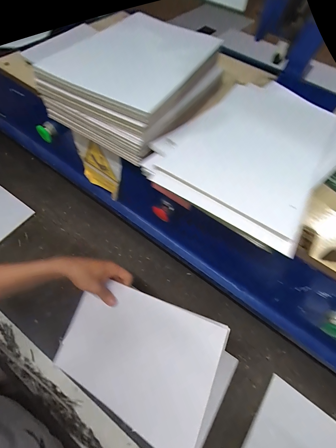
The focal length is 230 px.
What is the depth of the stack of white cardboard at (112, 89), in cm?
41.0
